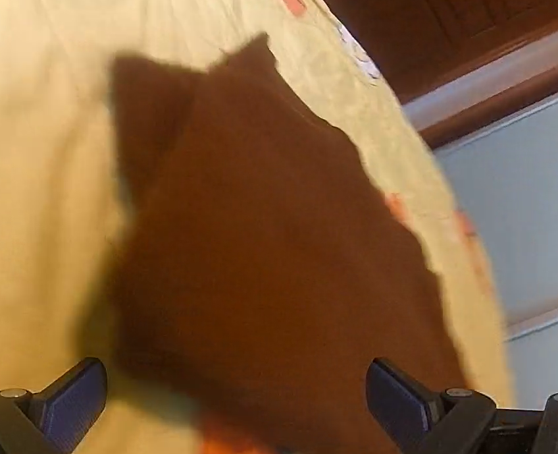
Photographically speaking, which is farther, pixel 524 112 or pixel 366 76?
pixel 524 112

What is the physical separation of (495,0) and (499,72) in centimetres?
39.5

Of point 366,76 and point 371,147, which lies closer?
point 371,147

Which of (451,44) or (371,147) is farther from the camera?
(451,44)

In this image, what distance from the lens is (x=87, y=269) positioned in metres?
0.16

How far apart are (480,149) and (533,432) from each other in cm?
160.6

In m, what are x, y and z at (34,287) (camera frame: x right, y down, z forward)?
(-0.075, 0.018, 0.137)

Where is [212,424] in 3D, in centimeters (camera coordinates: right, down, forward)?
(-2.5, 7.6, 17.9)

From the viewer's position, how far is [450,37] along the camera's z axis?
2460 millimetres

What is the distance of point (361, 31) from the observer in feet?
8.03

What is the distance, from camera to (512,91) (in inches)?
59.22

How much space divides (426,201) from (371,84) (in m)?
0.18

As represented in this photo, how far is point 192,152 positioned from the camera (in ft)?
0.72

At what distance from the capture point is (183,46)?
26.9 cm

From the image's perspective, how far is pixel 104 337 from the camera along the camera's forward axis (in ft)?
0.51

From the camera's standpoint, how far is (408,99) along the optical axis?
9.024 feet

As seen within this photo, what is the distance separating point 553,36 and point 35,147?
293.3cm

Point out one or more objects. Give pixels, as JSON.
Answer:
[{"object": "small brown garment", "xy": [270, 245]}]
